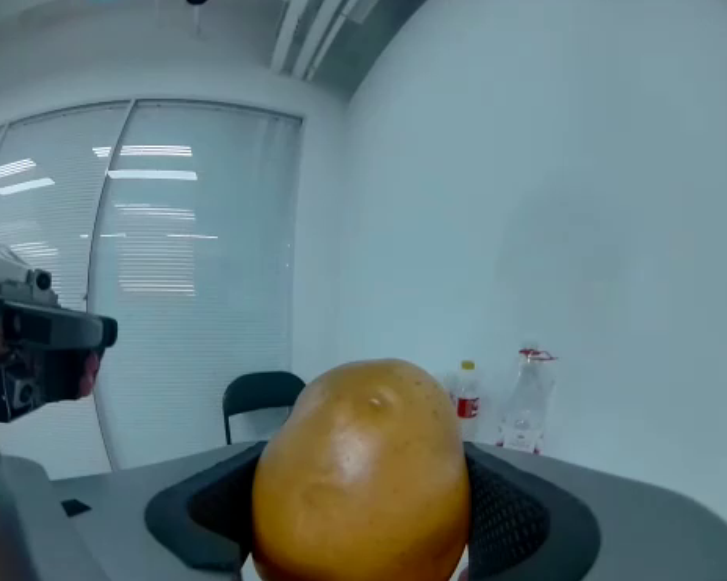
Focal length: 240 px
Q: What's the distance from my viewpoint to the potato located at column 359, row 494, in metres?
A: 0.046
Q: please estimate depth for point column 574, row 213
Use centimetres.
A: 37.4
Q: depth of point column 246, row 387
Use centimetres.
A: 110.0
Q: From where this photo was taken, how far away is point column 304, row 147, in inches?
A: 57.9
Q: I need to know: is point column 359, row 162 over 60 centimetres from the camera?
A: Yes
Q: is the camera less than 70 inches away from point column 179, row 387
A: Yes
